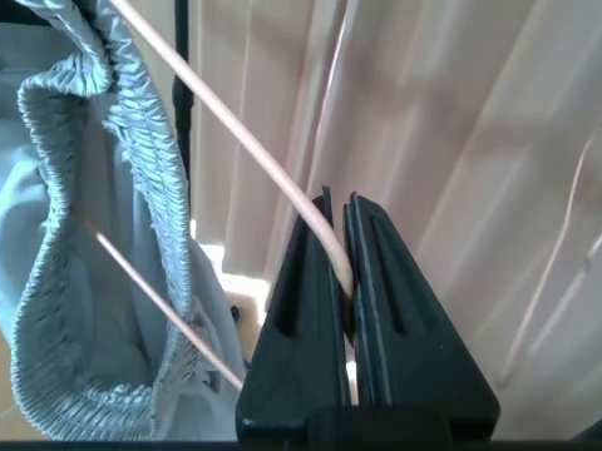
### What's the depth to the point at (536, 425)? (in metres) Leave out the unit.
0.792

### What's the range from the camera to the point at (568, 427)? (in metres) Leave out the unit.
0.744

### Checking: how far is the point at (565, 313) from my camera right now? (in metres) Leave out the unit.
0.643

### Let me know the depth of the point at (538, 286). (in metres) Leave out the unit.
0.649

